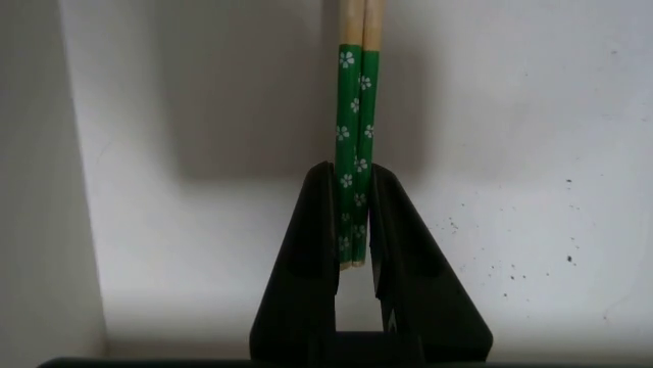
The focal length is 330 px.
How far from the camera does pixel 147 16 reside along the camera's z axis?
11.7cm

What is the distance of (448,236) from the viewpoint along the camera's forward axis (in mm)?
146

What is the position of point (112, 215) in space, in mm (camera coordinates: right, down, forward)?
(-88, 13, 137)

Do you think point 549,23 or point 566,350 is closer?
point 549,23

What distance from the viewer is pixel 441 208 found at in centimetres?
14.2

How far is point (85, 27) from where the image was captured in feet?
0.383

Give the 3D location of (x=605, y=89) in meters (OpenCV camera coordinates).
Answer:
(0.113, -0.038, 0.133)

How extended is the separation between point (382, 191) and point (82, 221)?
0.119 metres

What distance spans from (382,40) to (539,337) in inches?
6.56

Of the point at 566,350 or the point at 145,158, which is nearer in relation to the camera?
the point at 145,158

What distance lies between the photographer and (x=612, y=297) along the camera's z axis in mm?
163

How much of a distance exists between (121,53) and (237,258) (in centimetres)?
9.1

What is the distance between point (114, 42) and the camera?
119mm

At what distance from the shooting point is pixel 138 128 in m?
0.128

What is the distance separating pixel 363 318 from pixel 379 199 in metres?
0.077

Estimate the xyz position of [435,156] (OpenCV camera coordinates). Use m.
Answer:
(0.045, -0.011, 0.136)

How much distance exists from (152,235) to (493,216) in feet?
0.479

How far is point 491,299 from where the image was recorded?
6.26 inches

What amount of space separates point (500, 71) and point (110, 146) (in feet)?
0.506

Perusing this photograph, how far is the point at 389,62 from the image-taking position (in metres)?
0.125
